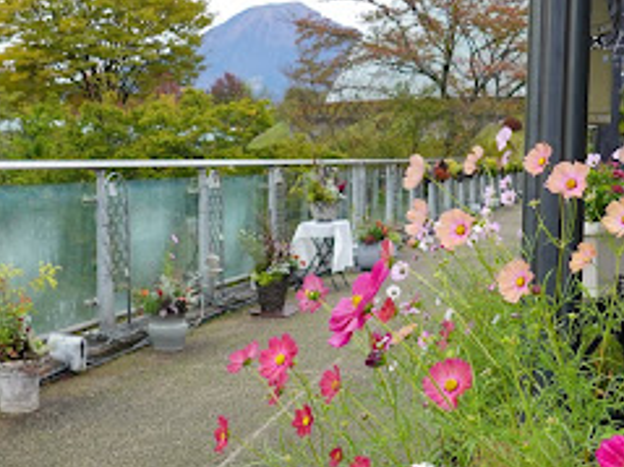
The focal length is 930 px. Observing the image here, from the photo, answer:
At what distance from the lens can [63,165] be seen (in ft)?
21.6

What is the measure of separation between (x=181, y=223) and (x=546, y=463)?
739 cm

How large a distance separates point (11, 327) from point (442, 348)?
161 inches

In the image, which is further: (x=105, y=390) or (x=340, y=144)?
(x=340, y=144)

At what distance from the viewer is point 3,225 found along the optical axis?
606cm

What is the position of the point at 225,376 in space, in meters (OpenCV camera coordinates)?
(-0.56, 0.94, 6.00)

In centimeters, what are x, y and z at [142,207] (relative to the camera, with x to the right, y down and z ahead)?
(-144, -22, 782)

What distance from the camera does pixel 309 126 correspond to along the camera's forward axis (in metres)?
24.8

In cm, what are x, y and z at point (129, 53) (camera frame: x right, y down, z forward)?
(-472, -463, 2390)

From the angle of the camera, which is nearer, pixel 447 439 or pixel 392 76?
pixel 447 439

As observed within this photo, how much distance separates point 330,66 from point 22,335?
20629mm

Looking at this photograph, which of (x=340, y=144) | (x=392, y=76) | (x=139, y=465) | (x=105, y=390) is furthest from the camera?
(x=392, y=76)

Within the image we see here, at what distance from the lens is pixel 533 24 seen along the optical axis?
9.08ft

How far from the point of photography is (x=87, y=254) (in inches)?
276

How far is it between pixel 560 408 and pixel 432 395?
1.36 ft

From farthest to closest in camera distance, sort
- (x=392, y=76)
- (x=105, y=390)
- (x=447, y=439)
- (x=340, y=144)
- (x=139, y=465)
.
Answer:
(x=392, y=76) → (x=340, y=144) → (x=105, y=390) → (x=139, y=465) → (x=447, y=439)

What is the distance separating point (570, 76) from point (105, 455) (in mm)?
2848

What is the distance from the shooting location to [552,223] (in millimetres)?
2633

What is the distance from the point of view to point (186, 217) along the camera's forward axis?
8626 millimetres

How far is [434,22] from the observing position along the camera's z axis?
79.5 ft

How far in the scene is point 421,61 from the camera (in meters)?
24.5

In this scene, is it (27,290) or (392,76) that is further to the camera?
(392,76)

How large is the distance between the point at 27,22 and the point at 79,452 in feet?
69.9
